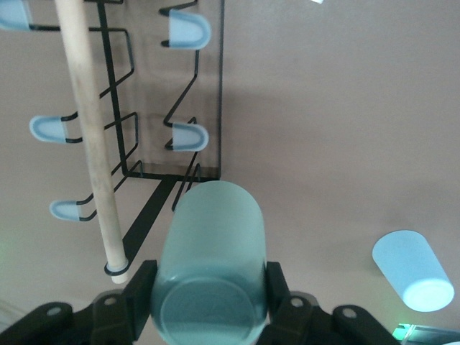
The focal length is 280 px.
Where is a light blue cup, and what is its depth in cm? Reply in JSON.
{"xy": [208, 292], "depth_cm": 12.4}
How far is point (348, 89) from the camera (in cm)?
31.2
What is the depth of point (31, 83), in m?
0.339
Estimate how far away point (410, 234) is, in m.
0.385
